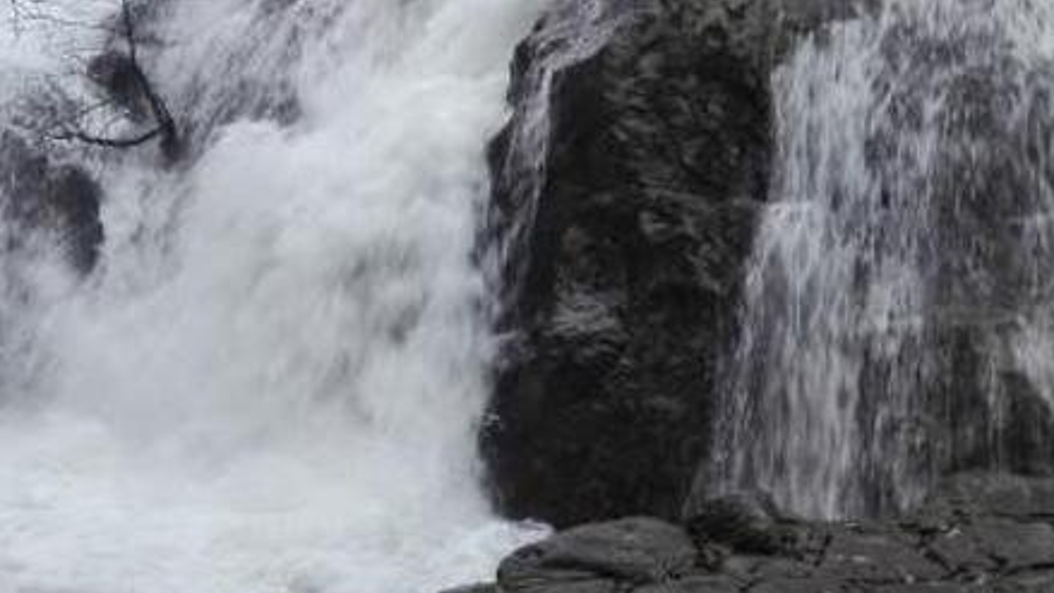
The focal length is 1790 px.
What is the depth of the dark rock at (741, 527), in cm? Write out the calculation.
Opposite edges: (685, 518), (791, 526)
Actual size ≈ 35.7 cm
Size in pixels = √((791 − 685)² + (526 − 518)²) = 106 px
Distance from the camera = focal length × actual size / size in pixels = 1790 × 35.7 / 106 = 602.9 cm
